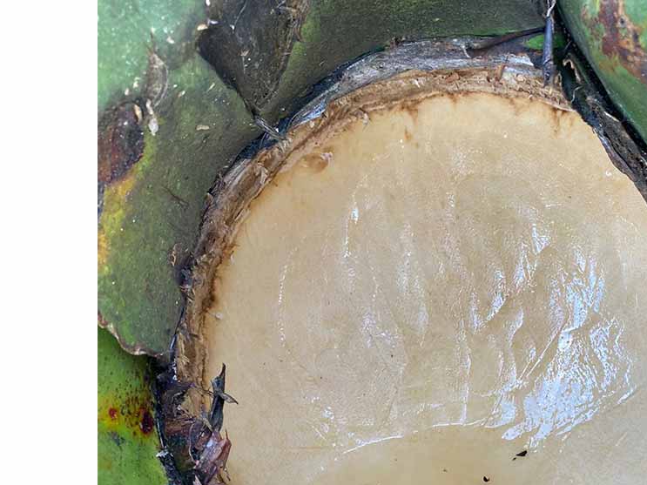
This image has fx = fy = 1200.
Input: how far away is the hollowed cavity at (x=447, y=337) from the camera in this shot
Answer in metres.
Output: 0.692 m
